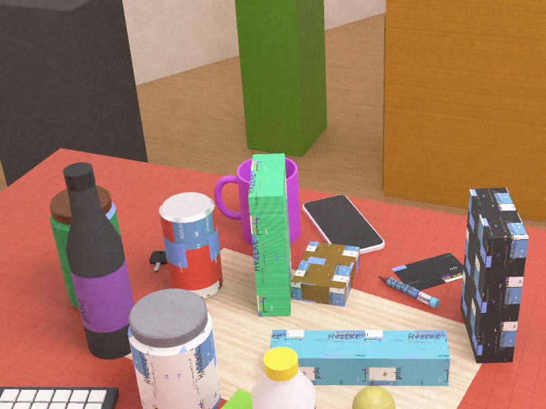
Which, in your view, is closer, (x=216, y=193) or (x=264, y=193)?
(x=264, y=193)

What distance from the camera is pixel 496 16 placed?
7.820 ft

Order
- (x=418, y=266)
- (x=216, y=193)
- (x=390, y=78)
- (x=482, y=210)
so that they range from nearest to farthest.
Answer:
(x=482, y=210) < (x=418, y=266) < (x=216, y=193) < (x=390, y=78)

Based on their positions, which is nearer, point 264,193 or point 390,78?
point 264,193

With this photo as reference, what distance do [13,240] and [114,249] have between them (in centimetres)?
34.7

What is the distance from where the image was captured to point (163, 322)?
0.777m

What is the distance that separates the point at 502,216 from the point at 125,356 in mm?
444

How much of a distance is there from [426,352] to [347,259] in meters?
0.200

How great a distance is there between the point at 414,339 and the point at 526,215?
1.947 m

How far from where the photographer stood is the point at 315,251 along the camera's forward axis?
1.026m

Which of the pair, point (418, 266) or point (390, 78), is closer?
point (418, 266)

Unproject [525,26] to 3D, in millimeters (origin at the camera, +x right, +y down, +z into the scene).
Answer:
(740, -520, 2365)

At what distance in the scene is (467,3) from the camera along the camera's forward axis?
2400 mm

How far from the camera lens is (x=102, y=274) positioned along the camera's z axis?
857mm

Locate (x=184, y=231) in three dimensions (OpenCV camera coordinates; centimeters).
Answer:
(-10.3, 3.1, 94.2)

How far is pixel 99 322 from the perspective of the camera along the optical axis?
34.99 inches

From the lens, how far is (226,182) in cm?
108.7

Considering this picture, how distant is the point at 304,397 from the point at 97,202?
30.0cm

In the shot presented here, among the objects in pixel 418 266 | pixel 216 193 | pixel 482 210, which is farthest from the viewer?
pixel 216 193

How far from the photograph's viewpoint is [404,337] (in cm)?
86.2

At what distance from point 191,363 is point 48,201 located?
0.546 metres

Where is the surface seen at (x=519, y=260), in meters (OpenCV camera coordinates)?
(0.245, 0.055, 0.804)

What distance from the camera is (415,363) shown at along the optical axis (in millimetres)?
837
